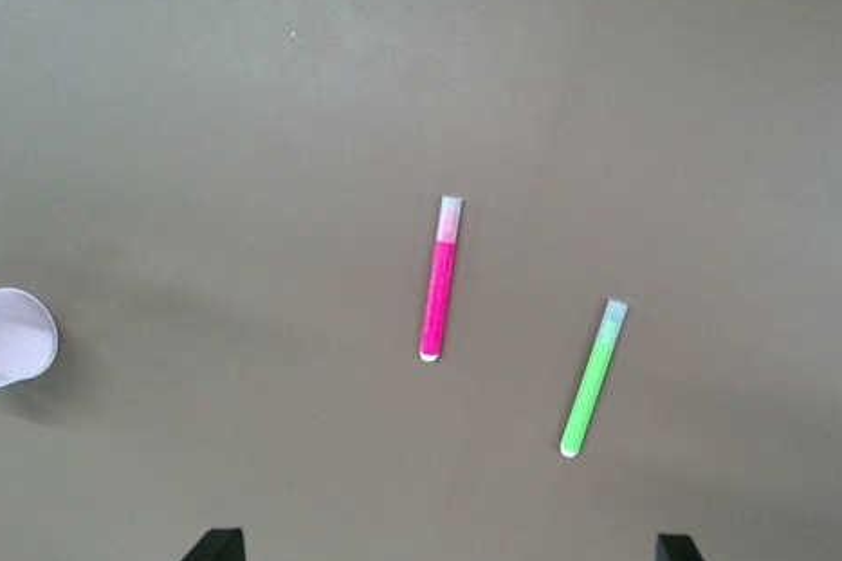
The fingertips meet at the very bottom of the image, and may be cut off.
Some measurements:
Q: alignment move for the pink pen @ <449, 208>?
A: Translate 0.03 metres left and 0.08 metres up.
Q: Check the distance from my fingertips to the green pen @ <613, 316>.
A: approx 0.40 metres
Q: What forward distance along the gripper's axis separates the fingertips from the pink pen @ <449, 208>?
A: Approximately 0.40 metres.
